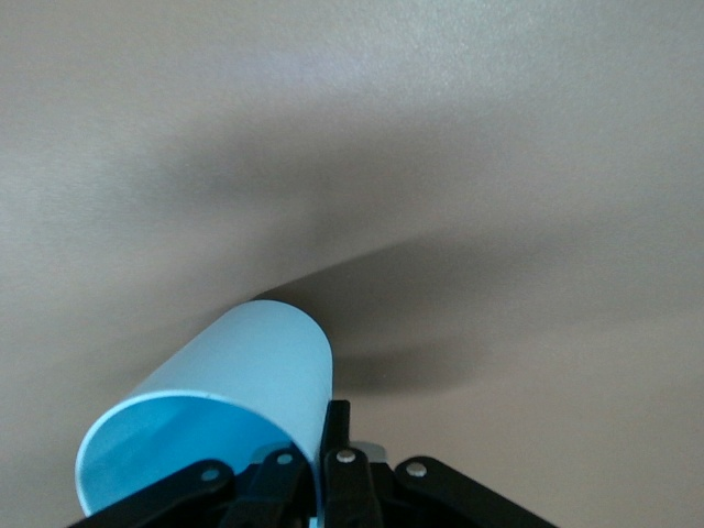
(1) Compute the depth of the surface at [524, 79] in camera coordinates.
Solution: Looks like 15.2 centimeters.
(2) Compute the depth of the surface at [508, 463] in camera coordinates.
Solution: Looks like 21.9 centimeters.
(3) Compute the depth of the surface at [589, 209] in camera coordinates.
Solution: Looks like 16.8 centimeters.
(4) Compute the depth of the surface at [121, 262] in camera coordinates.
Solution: Looks like 19.0 centimeters.
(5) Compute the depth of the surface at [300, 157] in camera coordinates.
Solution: Looks like 16.8 centimeters.
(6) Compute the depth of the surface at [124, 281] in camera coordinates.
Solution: Looks like 19.3 centimeters.
